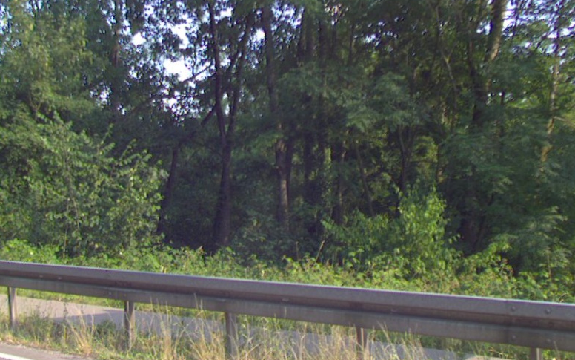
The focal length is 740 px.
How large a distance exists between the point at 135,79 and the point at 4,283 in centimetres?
1995

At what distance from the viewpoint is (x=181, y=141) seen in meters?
24.3

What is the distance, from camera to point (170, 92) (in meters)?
27.5

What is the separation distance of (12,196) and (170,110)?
10.5m

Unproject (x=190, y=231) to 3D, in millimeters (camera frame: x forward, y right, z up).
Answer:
(29133, -3890, -1989)

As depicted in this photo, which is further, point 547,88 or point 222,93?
point 222,93

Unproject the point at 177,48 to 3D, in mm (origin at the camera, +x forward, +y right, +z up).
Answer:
(25750, -3888, 4473)

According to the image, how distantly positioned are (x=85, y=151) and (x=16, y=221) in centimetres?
257

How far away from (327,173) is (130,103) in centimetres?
1000

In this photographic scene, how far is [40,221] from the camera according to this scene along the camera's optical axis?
18387 mm

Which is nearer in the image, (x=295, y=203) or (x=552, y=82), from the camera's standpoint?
(x=552, y=82)

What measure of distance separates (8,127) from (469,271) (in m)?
11.6

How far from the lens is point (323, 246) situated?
72.6ft

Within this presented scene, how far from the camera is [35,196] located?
1812cm

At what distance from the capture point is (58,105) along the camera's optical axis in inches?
728

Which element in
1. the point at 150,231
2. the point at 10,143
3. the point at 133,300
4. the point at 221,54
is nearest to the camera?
the point at 133,300

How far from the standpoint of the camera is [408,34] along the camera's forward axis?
19381 mm

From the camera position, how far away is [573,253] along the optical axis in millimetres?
15211

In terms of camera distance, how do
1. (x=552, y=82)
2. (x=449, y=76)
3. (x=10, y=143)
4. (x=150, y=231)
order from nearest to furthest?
(x=150, y=231)
(x=10, y=143)
(x=552, y=82)
(x=449, y=76)

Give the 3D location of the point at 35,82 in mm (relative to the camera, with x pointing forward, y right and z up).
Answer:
(18766, -6612, 2506)

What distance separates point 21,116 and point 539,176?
12488 millimetres

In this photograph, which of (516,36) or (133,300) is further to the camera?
(516,36)

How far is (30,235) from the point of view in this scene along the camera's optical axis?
15869 millimetres
